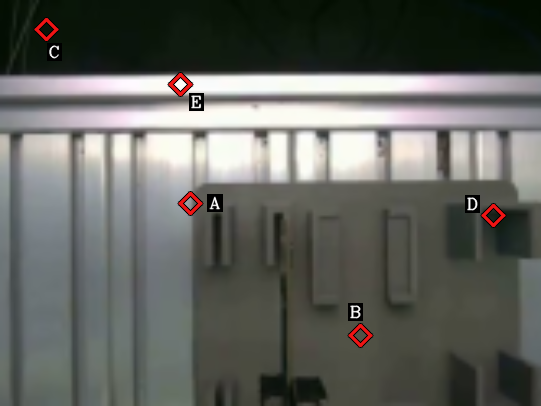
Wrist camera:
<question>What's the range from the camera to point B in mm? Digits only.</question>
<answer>314</answer>
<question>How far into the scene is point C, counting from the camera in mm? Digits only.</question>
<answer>1145</answer>
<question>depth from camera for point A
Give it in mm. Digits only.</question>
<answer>319</answer>
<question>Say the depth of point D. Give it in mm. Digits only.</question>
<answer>318</answer>
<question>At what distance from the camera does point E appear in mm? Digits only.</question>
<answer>320</answer>
